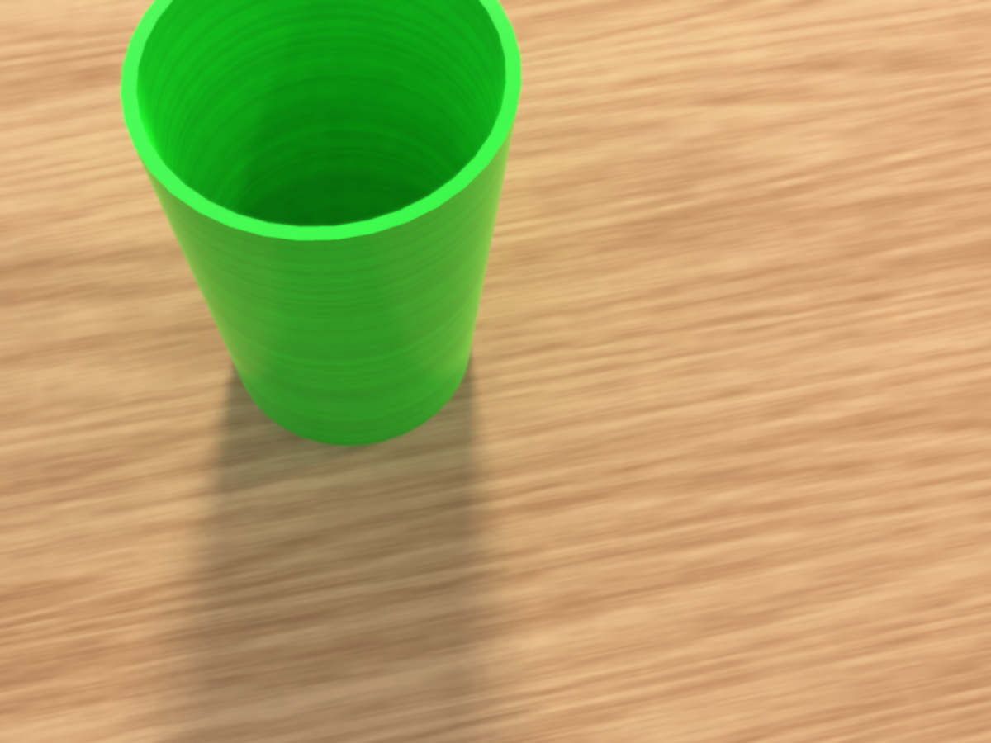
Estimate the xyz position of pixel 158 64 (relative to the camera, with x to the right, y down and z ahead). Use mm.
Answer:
(-66, -60, 431)

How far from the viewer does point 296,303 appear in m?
0.42

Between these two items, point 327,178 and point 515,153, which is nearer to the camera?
point 327,178

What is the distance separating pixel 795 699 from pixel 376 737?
88mm

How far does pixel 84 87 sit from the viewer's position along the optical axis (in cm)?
54.2

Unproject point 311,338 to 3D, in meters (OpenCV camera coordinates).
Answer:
(-0.037, -0.007, 0.438)

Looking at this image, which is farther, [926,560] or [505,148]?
[926,560]

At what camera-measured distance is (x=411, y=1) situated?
0.45 m

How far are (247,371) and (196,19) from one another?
79 millimetres

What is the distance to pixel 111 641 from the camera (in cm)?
46.5

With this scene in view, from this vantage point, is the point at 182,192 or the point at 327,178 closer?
the point at 182,192

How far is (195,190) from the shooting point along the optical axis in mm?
458

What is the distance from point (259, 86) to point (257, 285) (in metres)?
0.06

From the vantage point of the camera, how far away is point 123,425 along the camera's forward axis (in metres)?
0.49

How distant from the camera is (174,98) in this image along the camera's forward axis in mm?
441

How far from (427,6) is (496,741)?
151 millimetres

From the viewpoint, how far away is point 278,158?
0.48 metres

